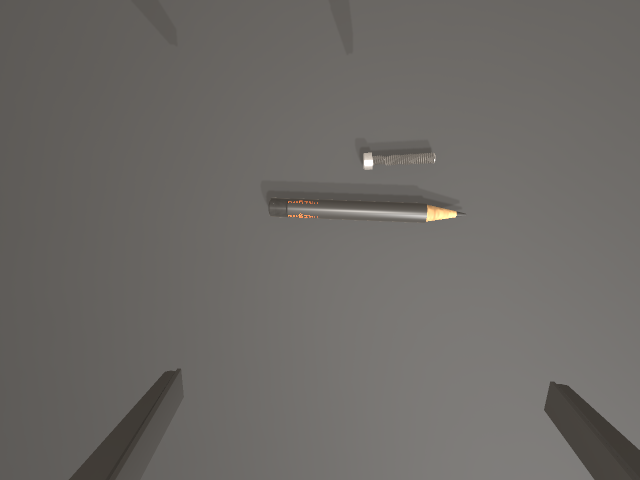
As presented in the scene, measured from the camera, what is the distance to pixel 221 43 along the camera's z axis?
294mm

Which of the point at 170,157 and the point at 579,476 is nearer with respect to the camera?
the point at 170,157

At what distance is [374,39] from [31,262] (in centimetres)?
34.1

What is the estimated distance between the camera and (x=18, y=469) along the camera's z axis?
1.344 feet

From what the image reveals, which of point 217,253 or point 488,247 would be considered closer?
point 488,247

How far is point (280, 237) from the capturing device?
12.73 inches

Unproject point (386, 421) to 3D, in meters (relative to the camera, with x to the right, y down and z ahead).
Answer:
(0.059, 0.160, 0.352)

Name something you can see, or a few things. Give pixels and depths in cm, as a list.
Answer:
- marker [358,210]: 29.7 cm
- bolt [397,159]: 29.1 cm

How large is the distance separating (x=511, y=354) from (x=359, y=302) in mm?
130

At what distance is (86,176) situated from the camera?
0.33 metres

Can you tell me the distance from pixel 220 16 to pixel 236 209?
14.1 centimetres

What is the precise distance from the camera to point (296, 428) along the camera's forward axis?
0.36 metres

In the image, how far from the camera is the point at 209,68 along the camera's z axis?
299 mm

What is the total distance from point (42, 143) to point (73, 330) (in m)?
0.17

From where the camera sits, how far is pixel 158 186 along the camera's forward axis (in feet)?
1.06

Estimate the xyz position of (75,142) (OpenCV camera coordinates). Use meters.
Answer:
(-0.197, -0.079, 0.323)

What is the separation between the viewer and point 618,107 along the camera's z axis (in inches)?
10.88

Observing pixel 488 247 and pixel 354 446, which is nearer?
pixel 488 247
